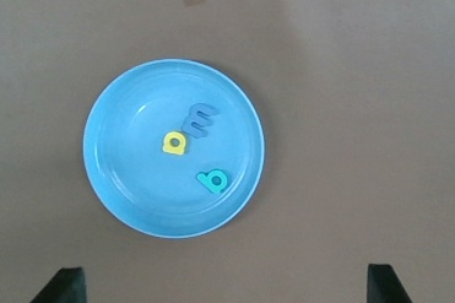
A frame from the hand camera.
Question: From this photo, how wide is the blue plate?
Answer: Close to 0.197 m.

